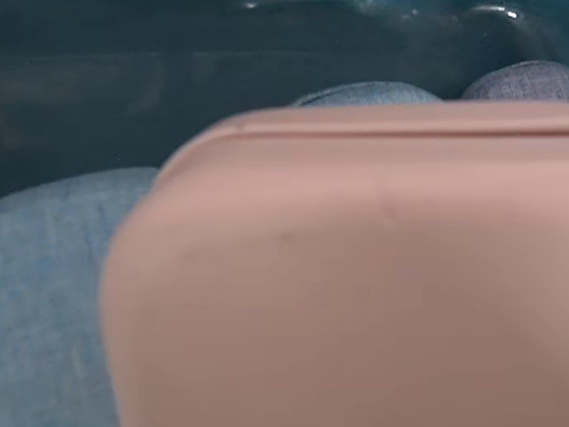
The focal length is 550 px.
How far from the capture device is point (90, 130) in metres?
0.142

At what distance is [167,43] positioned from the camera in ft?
0.477

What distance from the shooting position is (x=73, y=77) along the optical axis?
0.141 m

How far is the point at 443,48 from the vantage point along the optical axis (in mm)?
163

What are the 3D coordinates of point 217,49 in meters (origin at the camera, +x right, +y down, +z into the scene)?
(-0.015, -0.039, 0.148)

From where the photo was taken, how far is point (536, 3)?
160 millimetres

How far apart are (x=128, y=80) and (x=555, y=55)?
127 mm

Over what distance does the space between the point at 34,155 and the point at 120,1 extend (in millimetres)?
38

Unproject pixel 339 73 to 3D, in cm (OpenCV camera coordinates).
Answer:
(1.7, -3.7, 15.7)

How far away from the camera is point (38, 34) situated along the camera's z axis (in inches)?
5.45

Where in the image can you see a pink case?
[419,371]

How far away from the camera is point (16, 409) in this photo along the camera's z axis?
0.344 feet

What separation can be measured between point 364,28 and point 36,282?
10.2 centimetres

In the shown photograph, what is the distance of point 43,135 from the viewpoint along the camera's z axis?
0.457 feet
